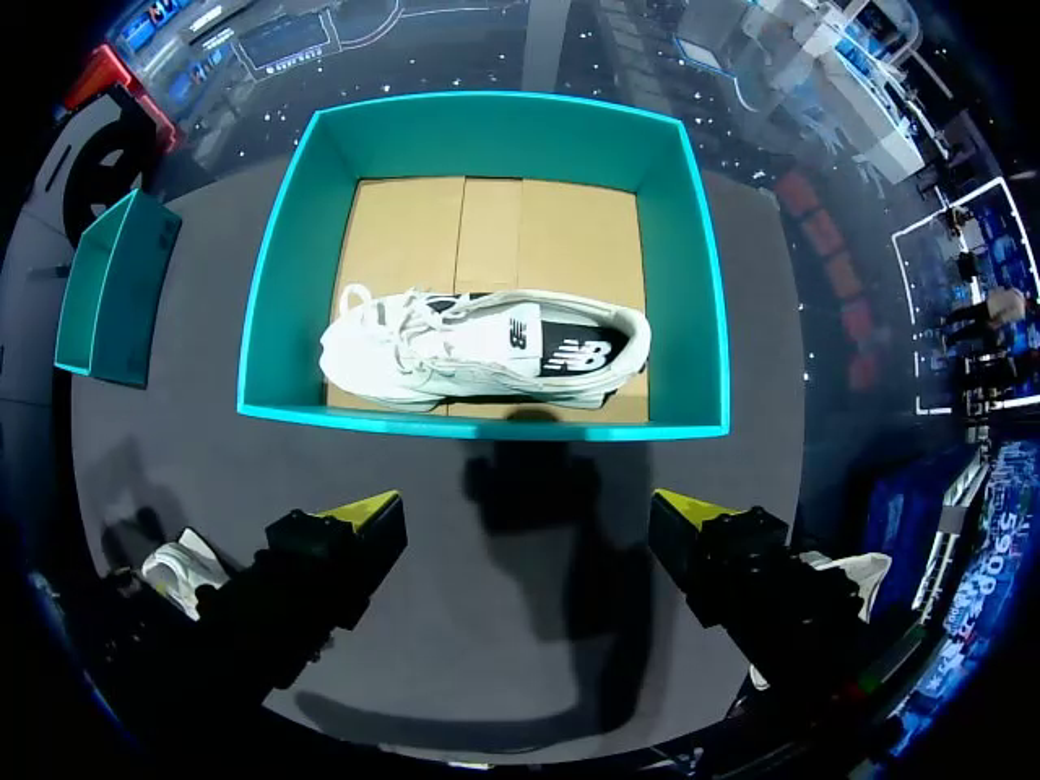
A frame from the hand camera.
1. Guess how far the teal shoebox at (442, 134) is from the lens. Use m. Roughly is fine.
0.29 m.
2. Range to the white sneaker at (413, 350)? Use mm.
256 mm or so.
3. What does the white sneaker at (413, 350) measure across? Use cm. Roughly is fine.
I'd say 8 cm.
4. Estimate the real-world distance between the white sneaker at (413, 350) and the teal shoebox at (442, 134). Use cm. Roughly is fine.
Best guess: 23 cm.
